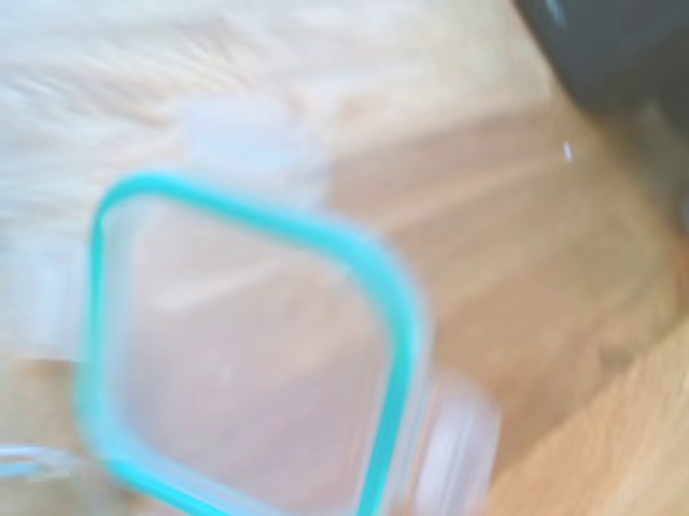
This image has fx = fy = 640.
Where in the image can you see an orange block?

not in frame

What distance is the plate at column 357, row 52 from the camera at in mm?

not found

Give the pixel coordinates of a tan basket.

no tan basket in this image

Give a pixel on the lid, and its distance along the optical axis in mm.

column 249, row 356, 306 mm

